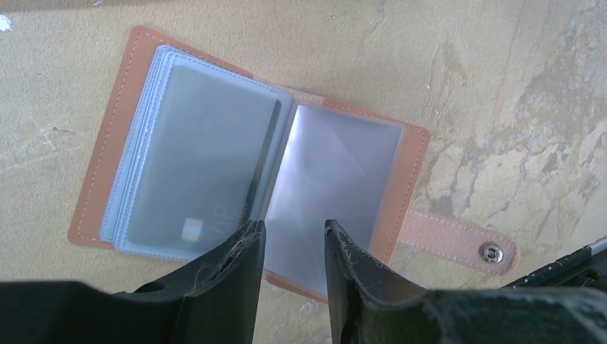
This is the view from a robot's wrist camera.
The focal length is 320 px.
Input: Work out whether point 258,288 or point 302,134 is the more distant one.
Output: point 302,134
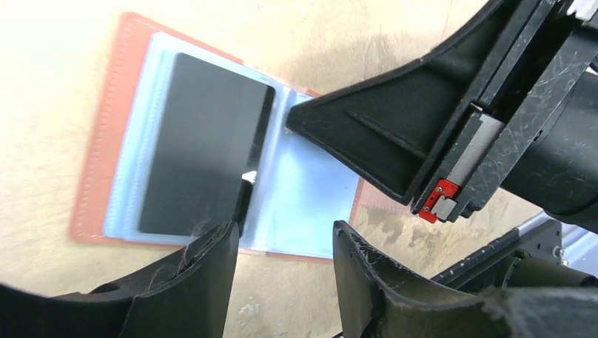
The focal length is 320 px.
Input: Work out whether point 97,103 or point 232,143 is the more distant one.
Output: point 232,143
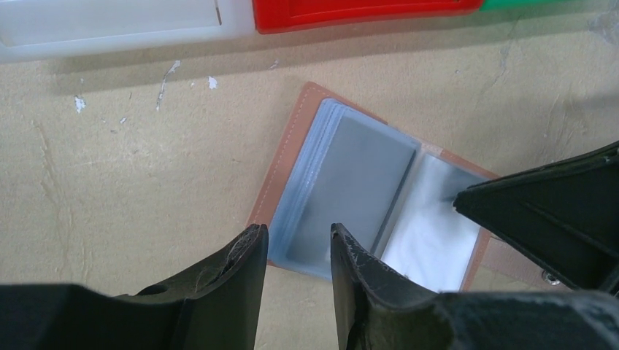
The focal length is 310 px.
Input: Work out whether point 533,38 or point 577,238 is the more distant one.
Output: point 533,38
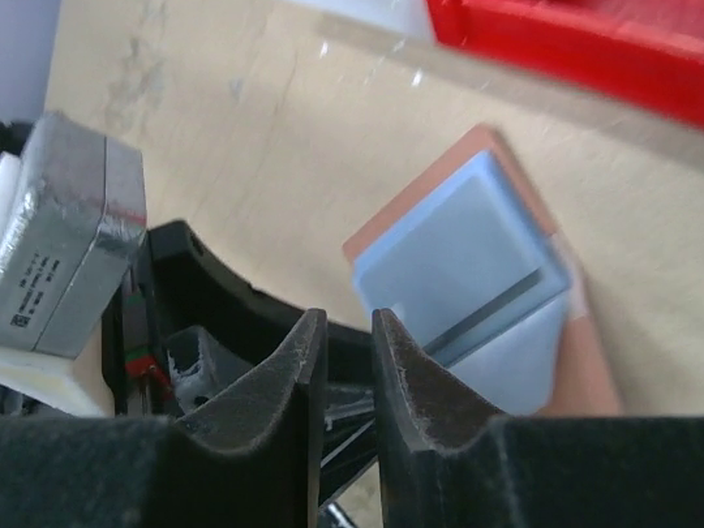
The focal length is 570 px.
Input: Work out whether point 103,29 or point 588,340 is the more distant one.
Output: point 103,29
